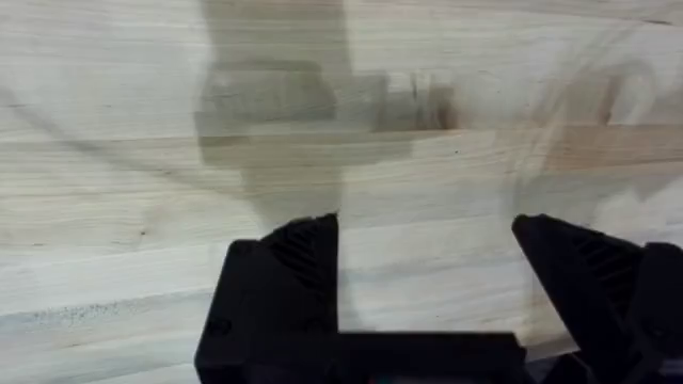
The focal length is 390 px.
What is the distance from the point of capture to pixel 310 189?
1.038 ft

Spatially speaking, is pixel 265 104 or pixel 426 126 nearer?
pixel 265 104

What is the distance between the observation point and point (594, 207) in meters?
0.43

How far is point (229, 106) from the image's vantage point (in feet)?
0.87

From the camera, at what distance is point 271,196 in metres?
0.31

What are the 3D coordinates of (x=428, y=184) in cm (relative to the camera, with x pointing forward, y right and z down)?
(34.8, 8.1, -1.1)

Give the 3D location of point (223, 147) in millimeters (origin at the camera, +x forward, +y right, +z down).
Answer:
(279, -82, -35)

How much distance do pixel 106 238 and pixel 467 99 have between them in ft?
0.98

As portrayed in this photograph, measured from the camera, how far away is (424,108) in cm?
30.8

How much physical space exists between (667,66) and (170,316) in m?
0.50

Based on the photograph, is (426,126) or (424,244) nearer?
(426,126)

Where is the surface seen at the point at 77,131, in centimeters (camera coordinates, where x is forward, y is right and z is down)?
(24.8, -16.6, -4.1)

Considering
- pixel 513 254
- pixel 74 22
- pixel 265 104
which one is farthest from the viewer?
pixel 513 254

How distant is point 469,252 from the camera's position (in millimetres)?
408

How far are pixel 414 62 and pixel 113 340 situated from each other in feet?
1.12

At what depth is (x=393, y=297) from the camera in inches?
16.16

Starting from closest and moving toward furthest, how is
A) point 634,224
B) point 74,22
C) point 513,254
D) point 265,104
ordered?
point 74,22 < point 265,104 < point 513,254 < point 634,224

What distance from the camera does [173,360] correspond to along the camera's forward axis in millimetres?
368

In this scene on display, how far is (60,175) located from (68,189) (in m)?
0.01

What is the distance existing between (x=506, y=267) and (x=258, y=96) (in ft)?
1.09

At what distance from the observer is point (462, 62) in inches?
11.74

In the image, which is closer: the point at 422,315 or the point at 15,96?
the point at 15,96

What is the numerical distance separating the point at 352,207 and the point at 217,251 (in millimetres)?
119
